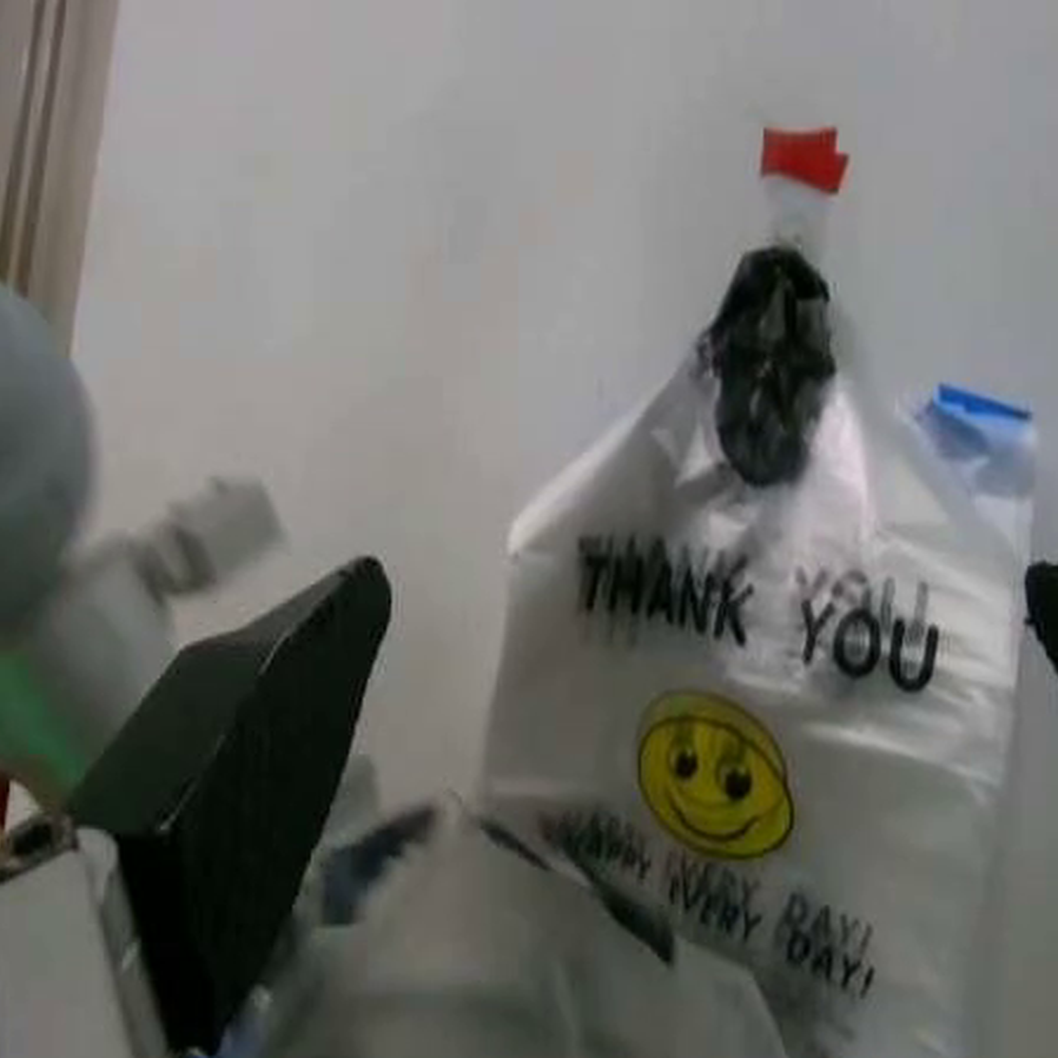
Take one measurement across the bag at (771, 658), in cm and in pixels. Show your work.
Actual size ~ 28.4 cm
Opposite edges: (507, 627), (1015, 688)
Apparent size = sqrt((1015 - 507)**2 + (688 - 627)**2) = 512 px
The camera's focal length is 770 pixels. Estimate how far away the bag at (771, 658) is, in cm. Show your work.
Distance from the camera = focal length * actual size / apparent size = 770 * 28.4 / 512 = 42.7 cm
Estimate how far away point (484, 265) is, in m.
0.61
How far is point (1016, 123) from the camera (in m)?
0.46
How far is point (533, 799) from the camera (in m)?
0.50
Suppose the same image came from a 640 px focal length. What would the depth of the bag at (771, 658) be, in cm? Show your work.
Distance from the camera = focal length * actual size / apparent size = 640 * 28.4 / 512 = 35.5 cm
